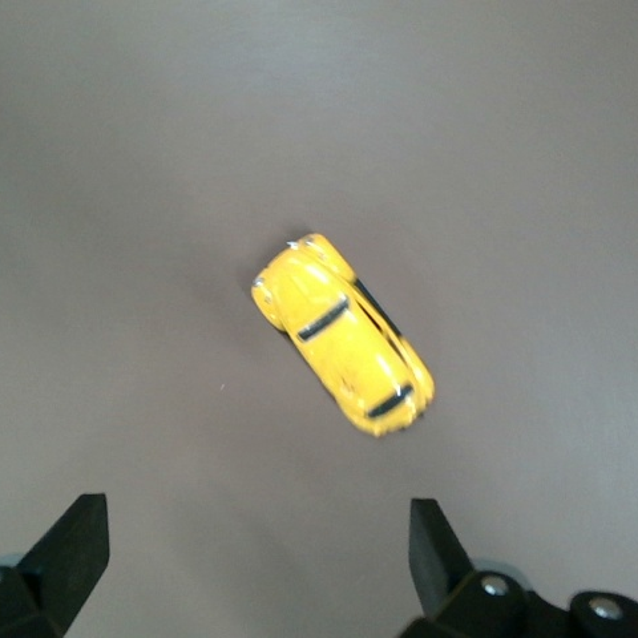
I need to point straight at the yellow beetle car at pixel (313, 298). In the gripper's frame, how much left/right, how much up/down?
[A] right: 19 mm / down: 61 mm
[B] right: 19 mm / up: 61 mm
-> [B] right: 19 mm / up: 61 mm
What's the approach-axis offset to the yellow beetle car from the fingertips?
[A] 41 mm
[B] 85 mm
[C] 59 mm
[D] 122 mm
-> [B] 85 mm
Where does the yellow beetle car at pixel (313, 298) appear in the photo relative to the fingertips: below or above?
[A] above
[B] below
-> [A] above
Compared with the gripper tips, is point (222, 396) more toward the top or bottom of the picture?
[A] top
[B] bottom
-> [A] top
